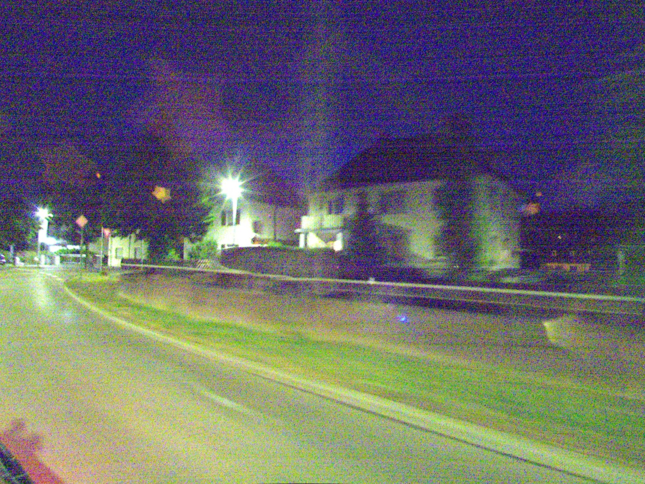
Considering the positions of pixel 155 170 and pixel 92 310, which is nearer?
pixel 92 310

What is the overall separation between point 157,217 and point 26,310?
8.42 metres

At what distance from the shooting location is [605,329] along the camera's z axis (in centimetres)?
1123

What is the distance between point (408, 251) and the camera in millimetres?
24812

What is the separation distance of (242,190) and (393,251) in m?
16.8

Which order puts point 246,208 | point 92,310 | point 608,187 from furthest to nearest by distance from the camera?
point 246,208 → point 92,310 → point 608,187

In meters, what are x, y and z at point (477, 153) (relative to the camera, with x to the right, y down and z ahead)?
(5.05, -2.84, 13.37)

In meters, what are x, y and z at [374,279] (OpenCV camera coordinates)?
(1.81, 1.27, 14.18)

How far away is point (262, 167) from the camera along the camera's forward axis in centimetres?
3881

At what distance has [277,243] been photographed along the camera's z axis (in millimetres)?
33467

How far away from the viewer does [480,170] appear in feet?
43.8

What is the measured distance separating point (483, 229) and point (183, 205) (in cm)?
1337

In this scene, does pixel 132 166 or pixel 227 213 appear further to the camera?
pixel 227 213

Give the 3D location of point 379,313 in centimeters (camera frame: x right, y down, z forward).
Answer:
(202, 246, 1432)

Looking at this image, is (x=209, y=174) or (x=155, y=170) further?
(x=209, y=174)

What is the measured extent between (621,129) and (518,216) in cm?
2566

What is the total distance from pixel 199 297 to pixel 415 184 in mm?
18999

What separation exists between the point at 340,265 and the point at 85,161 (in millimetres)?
29413

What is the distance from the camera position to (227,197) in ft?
120

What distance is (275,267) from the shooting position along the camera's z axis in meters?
13.1

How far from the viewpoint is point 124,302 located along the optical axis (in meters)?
10.9

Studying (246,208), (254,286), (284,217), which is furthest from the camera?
(284,217)

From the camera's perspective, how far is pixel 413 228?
24.7m
